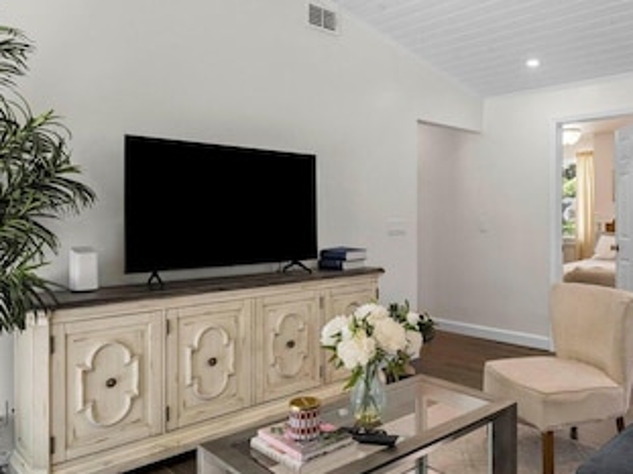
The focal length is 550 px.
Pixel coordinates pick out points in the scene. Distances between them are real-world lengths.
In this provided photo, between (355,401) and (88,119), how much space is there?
7.14ft

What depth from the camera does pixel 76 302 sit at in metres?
2.63

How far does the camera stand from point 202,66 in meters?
3.53

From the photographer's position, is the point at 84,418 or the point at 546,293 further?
the point at 546,293

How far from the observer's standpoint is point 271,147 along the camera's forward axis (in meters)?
3.82

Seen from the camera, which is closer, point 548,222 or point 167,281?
point 167,281

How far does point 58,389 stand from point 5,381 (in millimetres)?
488

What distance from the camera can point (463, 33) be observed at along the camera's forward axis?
4132 millimetres

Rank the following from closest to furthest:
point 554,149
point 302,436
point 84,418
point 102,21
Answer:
point 302,436 < point 84,418 < point 102,21 < point 554,149

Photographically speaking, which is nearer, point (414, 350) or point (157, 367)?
point (414, 350)

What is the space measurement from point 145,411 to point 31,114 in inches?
62.7

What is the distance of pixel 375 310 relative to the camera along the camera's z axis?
191 cm

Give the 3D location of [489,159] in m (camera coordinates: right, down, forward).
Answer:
(1.80, -0.79, 5.36)

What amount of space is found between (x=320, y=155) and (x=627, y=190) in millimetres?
2899

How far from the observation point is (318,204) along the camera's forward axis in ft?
13.4

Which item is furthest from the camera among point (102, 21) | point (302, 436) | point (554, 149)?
point (554, 149)

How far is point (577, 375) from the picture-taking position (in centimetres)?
259

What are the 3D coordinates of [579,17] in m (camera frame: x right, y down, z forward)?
(1.85, -1.54, 3.58)

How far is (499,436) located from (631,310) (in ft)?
3.43

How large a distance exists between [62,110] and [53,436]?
1.61 meters

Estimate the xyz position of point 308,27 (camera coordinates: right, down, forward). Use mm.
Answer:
(-20, -1507, 3979)

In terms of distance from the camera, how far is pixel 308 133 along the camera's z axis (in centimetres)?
400

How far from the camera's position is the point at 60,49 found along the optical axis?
10.1ft
